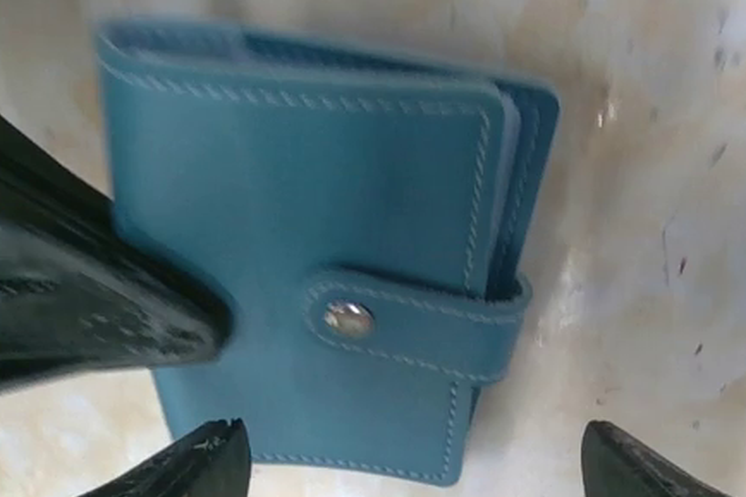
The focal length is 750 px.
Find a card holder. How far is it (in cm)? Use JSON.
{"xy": [329, 164], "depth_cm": 13.1}
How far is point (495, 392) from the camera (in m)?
0.182
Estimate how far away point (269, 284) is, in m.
0.149
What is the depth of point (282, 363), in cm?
16.1
